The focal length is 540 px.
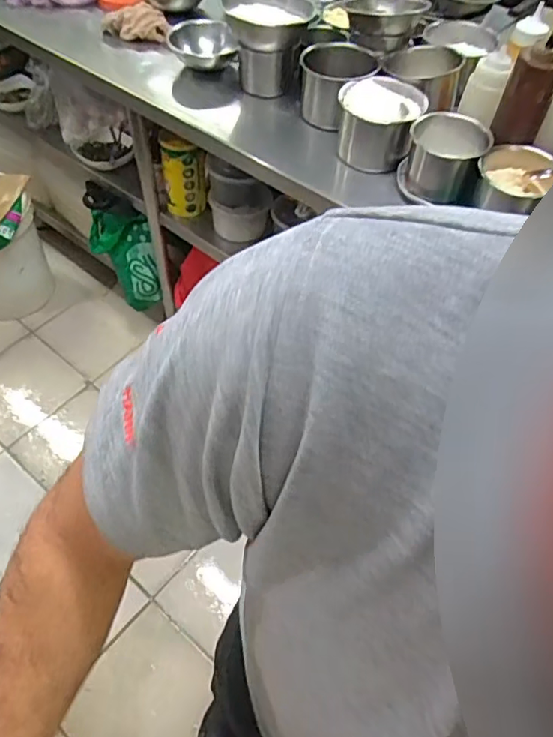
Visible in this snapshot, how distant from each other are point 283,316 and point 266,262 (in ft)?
0.082

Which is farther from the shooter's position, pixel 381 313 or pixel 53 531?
pixel 53 531

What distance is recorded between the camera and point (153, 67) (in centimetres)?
112.3

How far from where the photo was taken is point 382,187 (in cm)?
92.1

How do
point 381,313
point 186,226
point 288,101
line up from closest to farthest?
1. point 381,313
2. point 288,101
3. point 186,226

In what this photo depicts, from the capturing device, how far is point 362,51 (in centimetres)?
97.7

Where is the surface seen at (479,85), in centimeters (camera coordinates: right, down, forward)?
(29.9, -41.8, 80.8)

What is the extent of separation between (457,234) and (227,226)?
1.106 metres

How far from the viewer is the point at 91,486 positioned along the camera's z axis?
276mm

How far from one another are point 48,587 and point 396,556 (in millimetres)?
215

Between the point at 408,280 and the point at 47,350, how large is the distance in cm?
177.3

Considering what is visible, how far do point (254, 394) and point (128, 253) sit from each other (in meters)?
1.431

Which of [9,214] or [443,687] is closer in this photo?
[443,687]

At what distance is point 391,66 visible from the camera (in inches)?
36.93

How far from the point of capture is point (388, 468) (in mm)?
180

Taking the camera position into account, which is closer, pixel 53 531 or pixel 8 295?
pixel 53 531

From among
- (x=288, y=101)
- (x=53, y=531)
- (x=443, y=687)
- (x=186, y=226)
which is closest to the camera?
(x=443, y=687)

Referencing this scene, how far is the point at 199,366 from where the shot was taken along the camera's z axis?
199 mm

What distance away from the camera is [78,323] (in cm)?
175.1

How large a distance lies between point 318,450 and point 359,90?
34.42 inches

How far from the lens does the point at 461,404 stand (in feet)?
0.560

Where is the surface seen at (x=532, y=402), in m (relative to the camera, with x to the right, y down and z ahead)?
(0.078, 0.010, 0.168)

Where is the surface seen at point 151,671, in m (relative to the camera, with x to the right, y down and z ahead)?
(-0.270, 0.653, 1.169)
